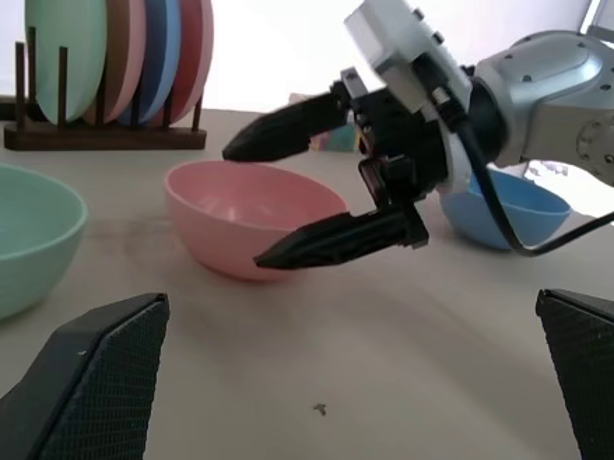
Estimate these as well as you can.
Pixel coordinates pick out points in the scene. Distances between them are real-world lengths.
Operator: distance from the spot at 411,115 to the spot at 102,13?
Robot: approx. 37.5 cm
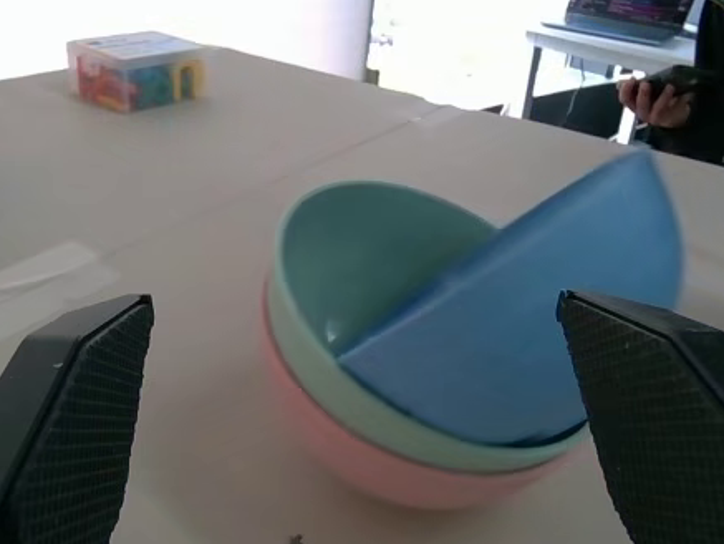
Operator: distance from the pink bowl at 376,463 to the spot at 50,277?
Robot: approx. 24.9 cm
